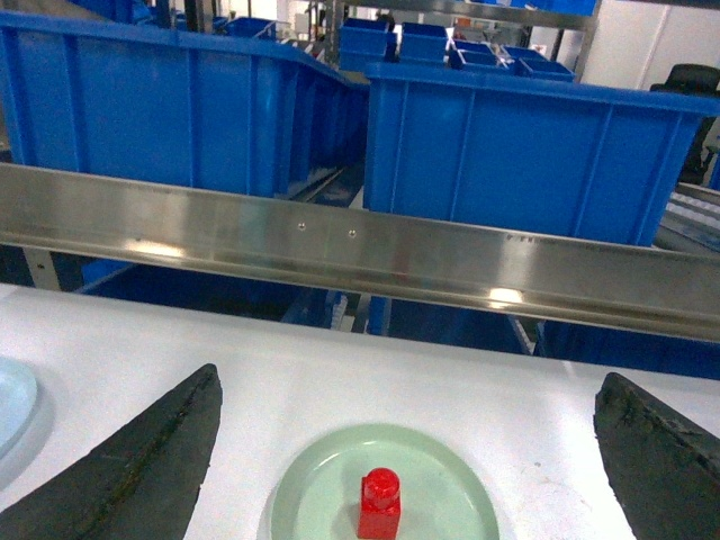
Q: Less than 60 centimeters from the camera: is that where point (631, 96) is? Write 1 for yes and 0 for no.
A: 1
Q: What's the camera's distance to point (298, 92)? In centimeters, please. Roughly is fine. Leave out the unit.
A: 53
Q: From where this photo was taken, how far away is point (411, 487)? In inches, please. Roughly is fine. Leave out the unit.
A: 16
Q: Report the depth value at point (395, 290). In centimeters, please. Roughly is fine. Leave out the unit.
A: 52
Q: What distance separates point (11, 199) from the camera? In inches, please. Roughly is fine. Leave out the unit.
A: 20
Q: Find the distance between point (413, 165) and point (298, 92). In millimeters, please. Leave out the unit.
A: 174
